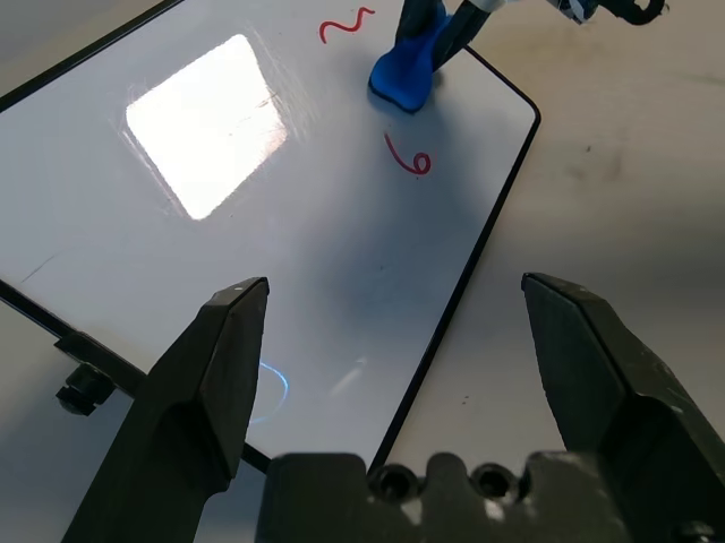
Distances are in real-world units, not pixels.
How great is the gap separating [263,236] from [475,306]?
0.113m

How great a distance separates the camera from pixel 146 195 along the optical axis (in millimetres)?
191

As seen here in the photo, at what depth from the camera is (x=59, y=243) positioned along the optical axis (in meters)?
0.171

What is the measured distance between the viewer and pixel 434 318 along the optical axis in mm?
225

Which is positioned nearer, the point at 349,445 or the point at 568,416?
the point at 568,416

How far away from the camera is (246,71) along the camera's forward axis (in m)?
0.237

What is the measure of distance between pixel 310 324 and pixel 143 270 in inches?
2.84

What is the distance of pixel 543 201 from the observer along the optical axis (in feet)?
0.902

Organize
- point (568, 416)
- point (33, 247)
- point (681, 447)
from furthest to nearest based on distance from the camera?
point (33, 247) → point (568, 416) → point (681, 447)

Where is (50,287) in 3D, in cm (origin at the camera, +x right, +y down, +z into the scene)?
(-11.6, 0.5, 16.4)

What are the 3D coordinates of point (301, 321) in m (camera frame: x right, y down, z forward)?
(-0.027, 0.021, 0.198)

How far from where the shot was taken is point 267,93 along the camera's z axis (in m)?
0.236

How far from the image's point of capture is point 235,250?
0.198 m

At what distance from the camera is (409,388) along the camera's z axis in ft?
0.675

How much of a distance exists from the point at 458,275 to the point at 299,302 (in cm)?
8.9

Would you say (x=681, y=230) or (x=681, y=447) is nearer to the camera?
(x=681, y=447)

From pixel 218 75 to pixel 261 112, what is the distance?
29 millimetres

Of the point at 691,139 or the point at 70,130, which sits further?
the point at 691,139

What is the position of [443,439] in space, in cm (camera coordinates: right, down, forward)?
(3.4, 7.1, 19.0)

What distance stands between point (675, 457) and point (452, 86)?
277 millimetres

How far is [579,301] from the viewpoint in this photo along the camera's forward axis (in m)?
0.092

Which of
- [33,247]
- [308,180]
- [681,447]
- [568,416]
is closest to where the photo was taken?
[681,447]
